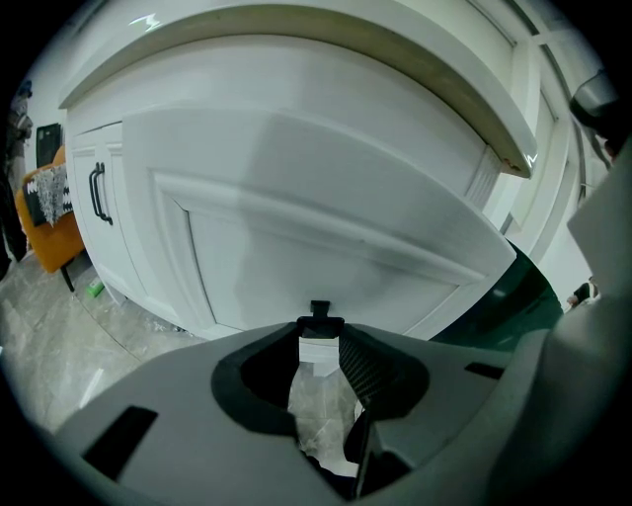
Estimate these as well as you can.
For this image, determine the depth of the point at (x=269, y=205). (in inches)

3 inches

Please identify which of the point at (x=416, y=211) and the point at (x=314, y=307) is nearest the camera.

the point at (x=416, y=211)

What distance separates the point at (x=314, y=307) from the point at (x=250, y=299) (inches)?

2 inches

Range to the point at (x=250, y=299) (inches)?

5 inches

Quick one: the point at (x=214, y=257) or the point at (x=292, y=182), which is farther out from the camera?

the point at (x=214, y=257)

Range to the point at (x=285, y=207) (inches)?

3 inches

